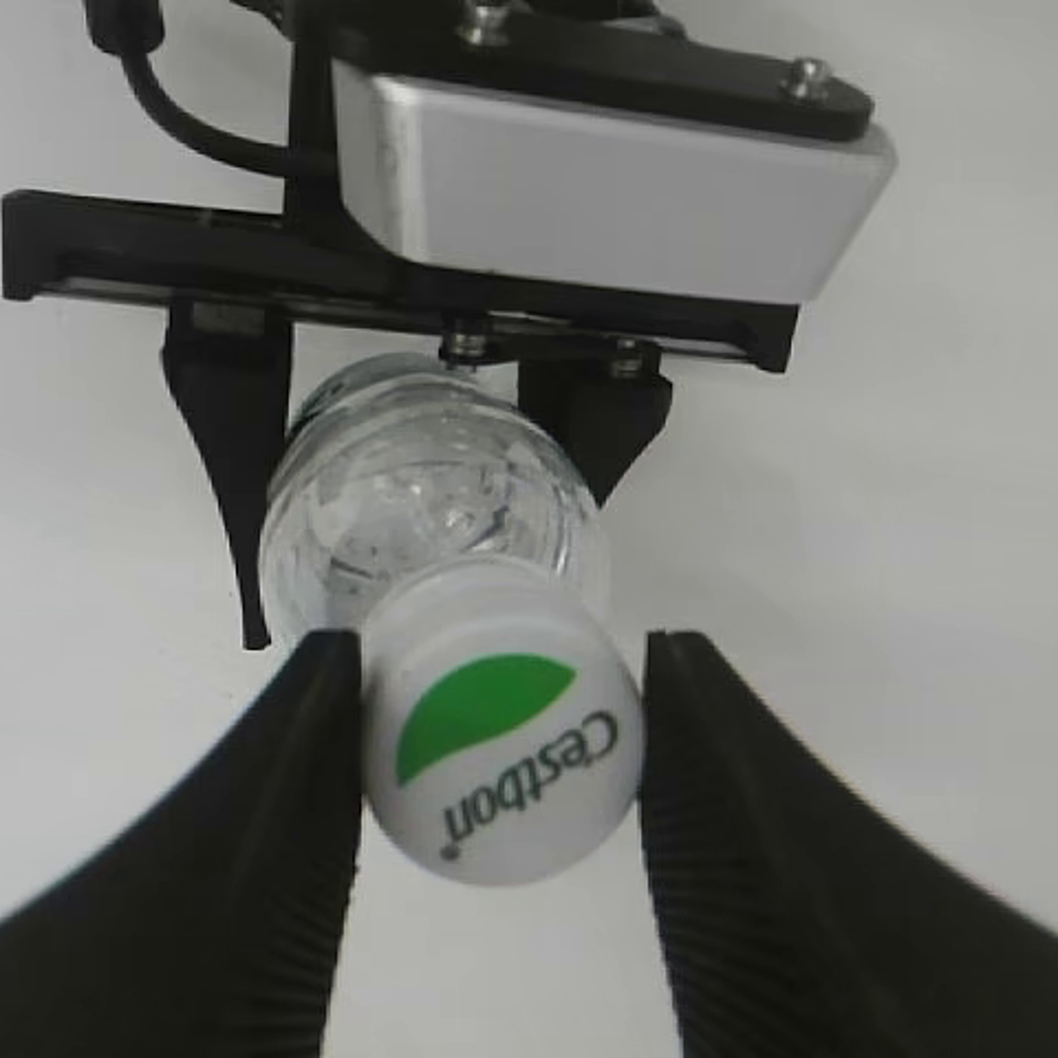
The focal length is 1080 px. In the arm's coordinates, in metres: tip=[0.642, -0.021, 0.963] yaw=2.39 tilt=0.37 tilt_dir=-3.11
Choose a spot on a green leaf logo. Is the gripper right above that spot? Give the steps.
Green leaf logo: at (474, 706)
Spot straight below the gripper: (506, 715)
Offset right in the picture ~ -0.006 m
Offset up in the picture ~ 0.007 m
Picture right, in the arm's axes = (cos(yaw), sin(yaw)) = (cos(2.39), sin(2.39)) = (-0.731, 0.683)
Picture up, in the arm's axes = (-sin(yaw), cos(yaw)) = (-0.683, -0.731)
Move = offset right * picture right + offset up * picture up = -0.006 * (-0.731, 0.683) + 0.007 * (-0.683, -0.731) = (0.000, -0.009) m
Target = tip + move = (0.642, -0.021) + (0.000, -0.009) = (0.642, -0.030) m
Distance to move = sqrt(0.000**2 + (-0.009)**2) = 0.009 m
Lined up (within 0.02 m)? 0.009 < 0.02, so yes
